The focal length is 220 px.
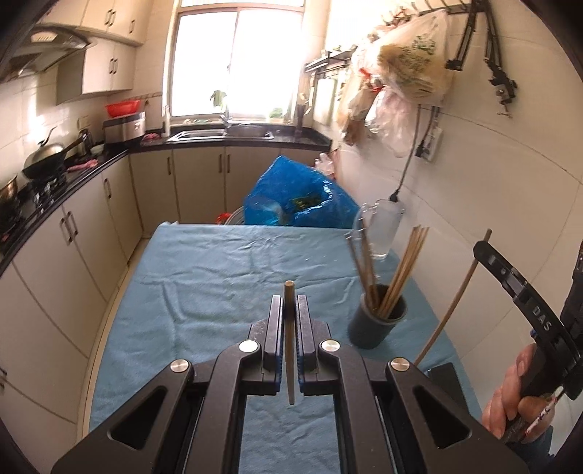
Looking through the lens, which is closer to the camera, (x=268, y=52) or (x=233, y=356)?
(x=233, y=356)

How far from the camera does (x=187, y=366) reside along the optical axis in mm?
65

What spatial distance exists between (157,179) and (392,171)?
4.872 ft

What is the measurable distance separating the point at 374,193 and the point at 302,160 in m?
0.715

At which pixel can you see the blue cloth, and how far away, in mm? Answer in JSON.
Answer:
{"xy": [204, 276], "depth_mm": 466}

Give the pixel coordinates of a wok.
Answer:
[45, 160]

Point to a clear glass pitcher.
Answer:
(383, 226)

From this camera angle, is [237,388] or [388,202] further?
[388,202]

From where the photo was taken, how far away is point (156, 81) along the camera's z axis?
1306 mm

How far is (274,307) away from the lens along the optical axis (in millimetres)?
110

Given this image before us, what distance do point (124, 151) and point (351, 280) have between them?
1.590 meters

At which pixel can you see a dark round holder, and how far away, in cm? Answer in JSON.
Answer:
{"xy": [377, 321], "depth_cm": 31.8}

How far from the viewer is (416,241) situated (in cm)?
34.2

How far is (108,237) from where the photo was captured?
1.057 m

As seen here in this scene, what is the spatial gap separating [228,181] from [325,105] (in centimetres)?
90.3

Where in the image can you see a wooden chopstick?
(289,350)

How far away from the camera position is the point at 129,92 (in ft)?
4.177

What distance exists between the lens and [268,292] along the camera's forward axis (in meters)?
0.459

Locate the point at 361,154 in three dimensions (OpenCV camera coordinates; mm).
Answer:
(364, -455, 1030)

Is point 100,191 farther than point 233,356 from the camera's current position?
Yes

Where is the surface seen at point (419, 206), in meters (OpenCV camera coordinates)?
(0.438, -0.125, 0.658)

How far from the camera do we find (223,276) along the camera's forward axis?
478 mm

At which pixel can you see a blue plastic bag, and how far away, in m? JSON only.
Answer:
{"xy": [295, 197], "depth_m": 0.924}
